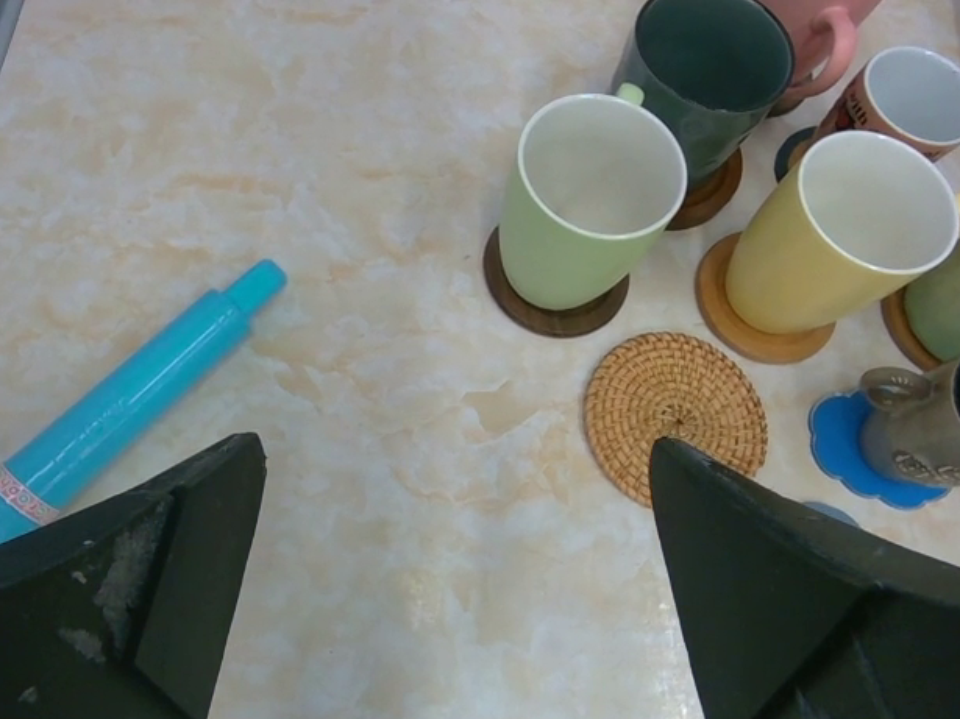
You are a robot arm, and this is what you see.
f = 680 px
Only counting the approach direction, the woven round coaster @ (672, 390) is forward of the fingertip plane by 16 cm.
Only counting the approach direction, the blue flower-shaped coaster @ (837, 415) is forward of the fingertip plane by 16 cm.
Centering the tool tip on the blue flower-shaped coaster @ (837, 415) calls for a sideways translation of 23 cm right.
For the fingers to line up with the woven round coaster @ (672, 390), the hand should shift 13 cm right.
